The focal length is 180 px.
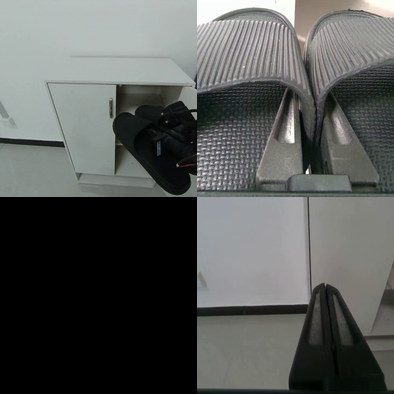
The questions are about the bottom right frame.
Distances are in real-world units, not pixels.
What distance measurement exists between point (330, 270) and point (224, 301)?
653 millimetres

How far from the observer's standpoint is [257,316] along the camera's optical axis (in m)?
0.983

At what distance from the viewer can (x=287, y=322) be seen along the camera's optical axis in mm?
930

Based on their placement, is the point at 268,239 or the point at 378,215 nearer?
the point at 378,215

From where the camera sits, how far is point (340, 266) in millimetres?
472

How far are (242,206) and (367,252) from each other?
459 millimetres

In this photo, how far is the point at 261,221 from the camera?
0.672 metres

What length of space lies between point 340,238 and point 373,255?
0.102m

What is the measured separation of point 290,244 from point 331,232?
33.2 centimetres

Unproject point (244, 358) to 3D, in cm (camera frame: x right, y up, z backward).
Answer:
(-22.4, -27.9, -81.5)

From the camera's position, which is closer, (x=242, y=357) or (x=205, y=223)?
(x=205, y=223)

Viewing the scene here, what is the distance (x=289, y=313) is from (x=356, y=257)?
0.580 meters

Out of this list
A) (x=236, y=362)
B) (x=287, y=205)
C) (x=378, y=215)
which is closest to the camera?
(x=378, y=215)

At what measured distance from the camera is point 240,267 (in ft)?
2.650

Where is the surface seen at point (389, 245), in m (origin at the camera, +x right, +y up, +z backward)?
(0.232, 0.125, -0.426)

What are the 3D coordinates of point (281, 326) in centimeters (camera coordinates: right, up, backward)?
(-7.1, -15.5, -91.7)

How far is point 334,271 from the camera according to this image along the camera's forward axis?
0.483m

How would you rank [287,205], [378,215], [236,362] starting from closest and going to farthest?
1. [378,215]
2. [287,205]
3. [236,362]

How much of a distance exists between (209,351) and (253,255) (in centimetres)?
48.8

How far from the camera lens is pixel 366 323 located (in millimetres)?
631

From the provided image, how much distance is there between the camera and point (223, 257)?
0.777m

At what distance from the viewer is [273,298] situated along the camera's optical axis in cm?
91.7
